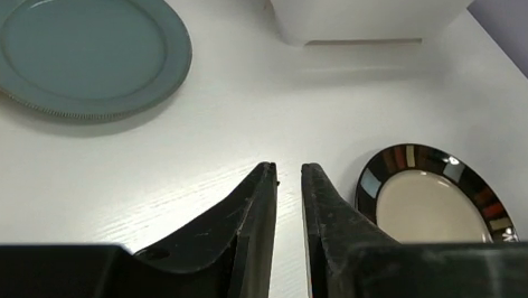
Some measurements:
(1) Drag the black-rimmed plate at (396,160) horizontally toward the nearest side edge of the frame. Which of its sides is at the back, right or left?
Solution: left
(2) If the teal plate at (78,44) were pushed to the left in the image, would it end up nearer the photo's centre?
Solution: no
